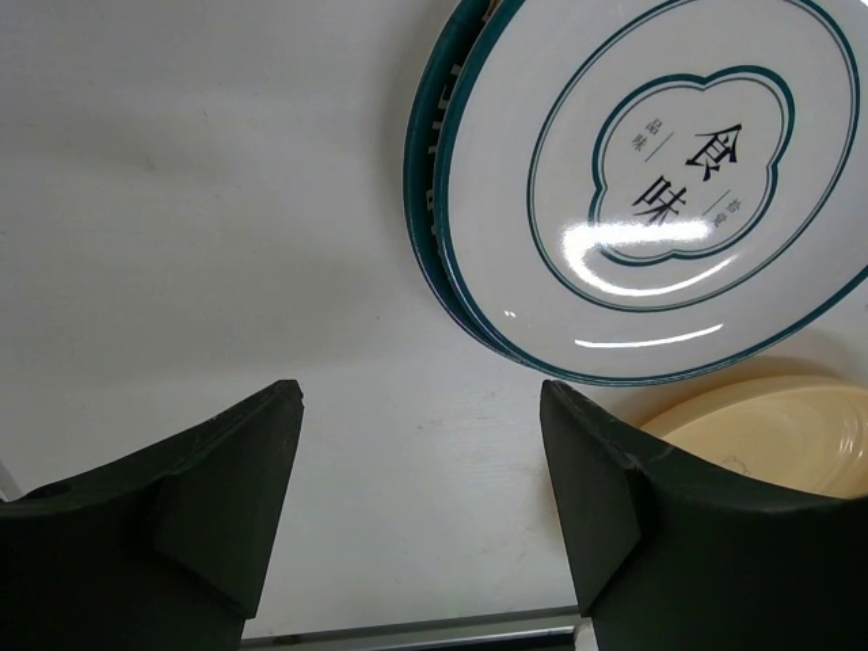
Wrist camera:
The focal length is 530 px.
Q: Would the white plate at (653,193) appear on the left or right if this photo were shown mirrored?
A: Left
Q: Pushing the white plate at (653,193) from its left side in the image, would it travel toward the edge or the middle of the photo?
A: The edge
